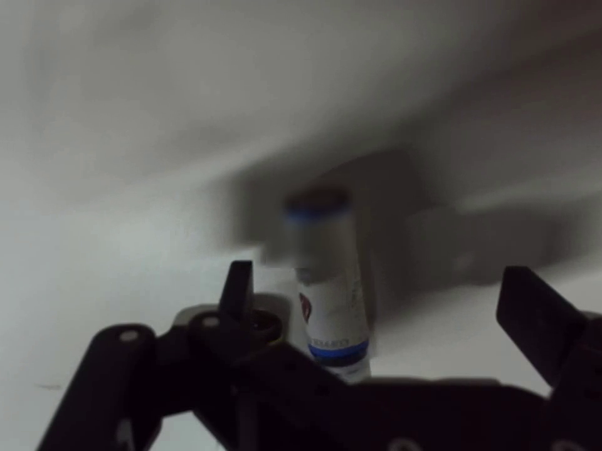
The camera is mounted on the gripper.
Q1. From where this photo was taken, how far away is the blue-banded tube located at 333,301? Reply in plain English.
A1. From the lens, the blue-banded tube located at 333,301 is about 17 cm away.

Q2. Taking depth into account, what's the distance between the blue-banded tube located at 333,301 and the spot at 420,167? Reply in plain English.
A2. Measured point to point, the blue-banded tube located at 333,301 and the spot at 420,167 are 6 cm apart.

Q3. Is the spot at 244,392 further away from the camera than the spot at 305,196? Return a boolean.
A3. False

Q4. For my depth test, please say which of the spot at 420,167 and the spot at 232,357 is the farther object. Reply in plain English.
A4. Of the two, the spot at 420,167 and the spot at 232,357, the farther is the spot at 420,167.

